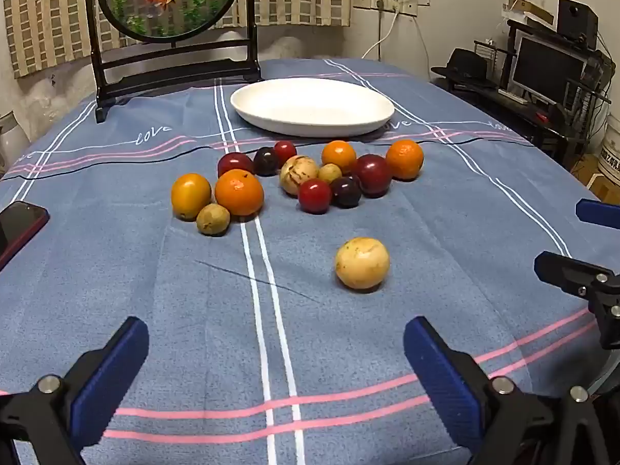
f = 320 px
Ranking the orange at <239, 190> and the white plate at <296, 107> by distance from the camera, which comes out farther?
white plate
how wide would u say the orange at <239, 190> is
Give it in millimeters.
44
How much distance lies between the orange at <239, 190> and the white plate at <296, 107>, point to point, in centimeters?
29.5
